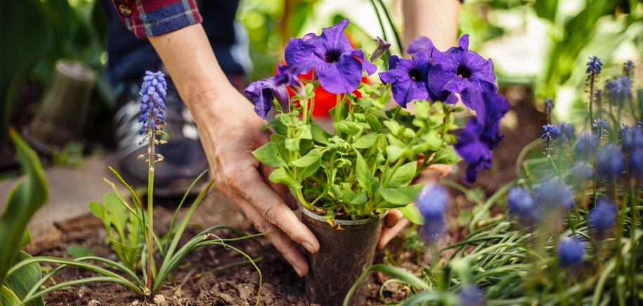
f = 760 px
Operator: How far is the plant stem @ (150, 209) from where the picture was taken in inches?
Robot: 28.6 inches.
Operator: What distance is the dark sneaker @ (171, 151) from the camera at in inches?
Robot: 43.3 inches.
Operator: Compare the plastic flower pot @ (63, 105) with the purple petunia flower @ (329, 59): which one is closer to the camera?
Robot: The purple petunia flower.
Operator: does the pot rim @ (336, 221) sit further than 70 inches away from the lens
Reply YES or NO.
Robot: NO.
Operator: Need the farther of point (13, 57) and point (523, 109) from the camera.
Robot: Point (523, 109).
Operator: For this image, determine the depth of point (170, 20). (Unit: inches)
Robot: 31.7 inches.
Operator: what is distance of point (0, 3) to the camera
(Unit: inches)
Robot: 40.2 inches.
